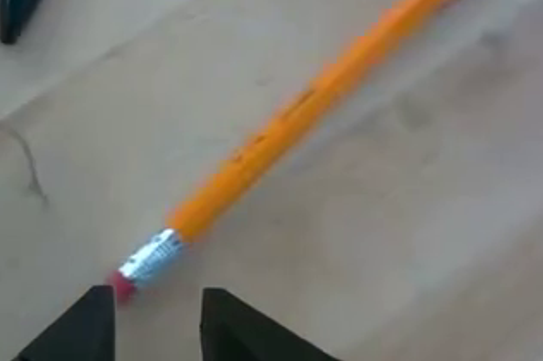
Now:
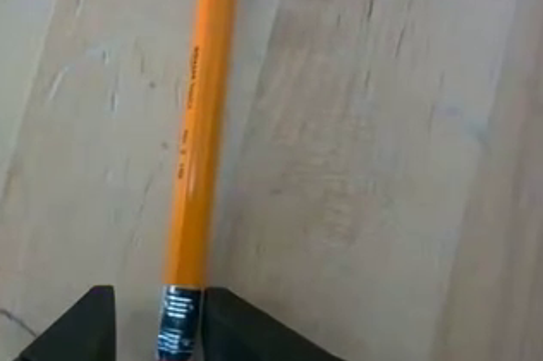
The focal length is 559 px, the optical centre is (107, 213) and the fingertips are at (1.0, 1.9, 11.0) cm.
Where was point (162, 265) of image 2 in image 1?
[169, 207]
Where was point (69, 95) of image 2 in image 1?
[200, 35]
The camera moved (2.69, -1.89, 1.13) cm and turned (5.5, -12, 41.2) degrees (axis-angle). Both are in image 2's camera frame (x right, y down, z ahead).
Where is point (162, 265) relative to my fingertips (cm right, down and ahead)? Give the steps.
Same point in image 1: (169, 207)
Lens distortion: small
Without the rotation = (169, 207) rotated by (-5.5, 12, -41.2) degrees = (280, 174)
Disparity in x = 280 - 162 = 118 px
Pixels from centre = 280 - 107 = 173 px
Depth = (focal length * move right - pixels from centre * move ahead) / disparity = (559 * 2.69 - 173 * 1.13) / 118 = (1503.71 - 195.49) / 118 = 1308.22 / 118 = 11.1 cm
Right of the camera = (x - centre x) * depth / focal length = (162 - 107) * 11.1 / 559 = 1.1 cm
Down from the camera = (y - centre y) * depth / focal length = (265 - 213) * 11.1 / 559 = 1.0 cm
From the fingertips = (right, down, depth) - fingertips = (1.1, 1.0, 11.1) - (1.0, 1.9, 11.0) = (0.1, -0.9, 0.1) cm
Is that point where the fingertips would close? yes
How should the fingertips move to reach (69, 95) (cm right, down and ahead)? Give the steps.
Same point in image 1: (200, 35)
Lens distortion: small
Without the rotation = (200, 35) rotated by (-5.5, 12, -41.2) degrees = (185, 26)
Disparity in x = 185 - 69 = 116 px
Pixels from centre = 185 - 107 = 78 px
Depth = (focal length * move right - pixels from centre * move ahead) / disparity = (559 * 2.69 - 78 * 1.13) / 116 = (1503.71 - 88.14) / 116 = 1415.57 / 116 = 12.2 cm
Right of the camera = (x - centre x) * depth / focal length = (69 - 107) * 12.2 / 559 = -0.8 cm
Down from the camera = (y - centre y) * depth / focal length = (95 - 213) * 12.2 / 559 = -2.6 cm
From the fingertips = (right, down, depth) - fingertips = (-0.8, -2.6, 12.2) - (1.0, 1.9, 11.0) = (-1.8, -4.5, 1.2) cm
Is that point where the fingertips would close? no
